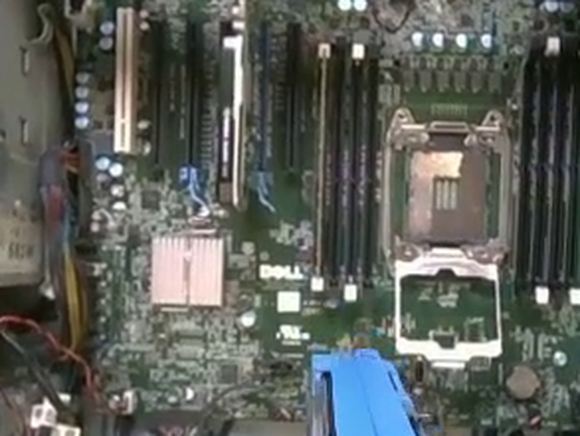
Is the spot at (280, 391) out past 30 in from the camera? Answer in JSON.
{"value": false}

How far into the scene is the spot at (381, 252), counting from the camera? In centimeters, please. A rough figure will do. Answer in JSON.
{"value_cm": 48}

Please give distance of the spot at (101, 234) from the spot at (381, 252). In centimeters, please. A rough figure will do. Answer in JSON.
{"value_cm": 17}

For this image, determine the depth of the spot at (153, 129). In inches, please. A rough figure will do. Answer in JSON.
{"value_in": 20}

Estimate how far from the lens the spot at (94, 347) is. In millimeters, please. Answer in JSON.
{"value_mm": 480}

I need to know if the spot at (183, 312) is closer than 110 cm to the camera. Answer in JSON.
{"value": true}

